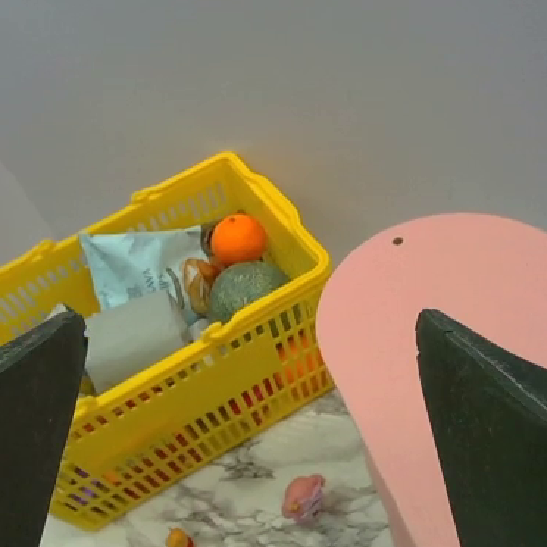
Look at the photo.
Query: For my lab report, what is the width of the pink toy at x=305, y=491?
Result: 1.5 in
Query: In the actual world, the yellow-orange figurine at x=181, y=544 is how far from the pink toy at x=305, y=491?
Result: 6.1 in
